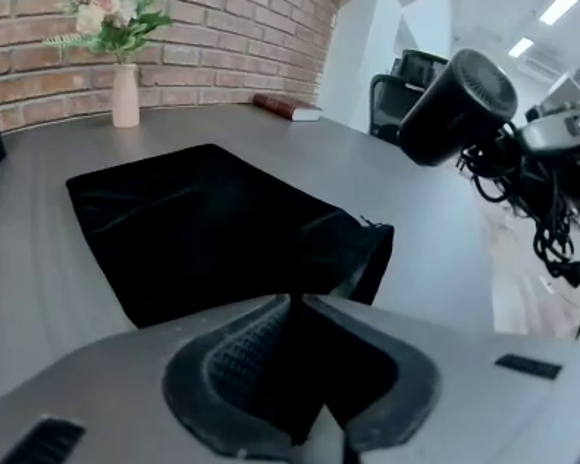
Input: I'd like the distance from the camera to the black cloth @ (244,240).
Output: The camera is 22.5 centimetres from the black cloth @ (244,240).
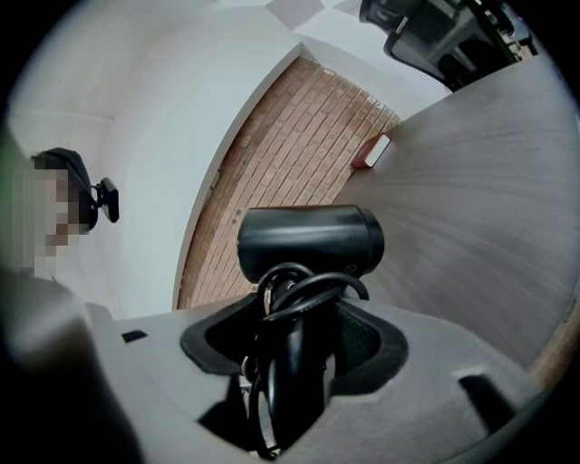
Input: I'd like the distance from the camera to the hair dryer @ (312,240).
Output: The camera is 10.7 centimetres from the hair dryer @ (312,240).
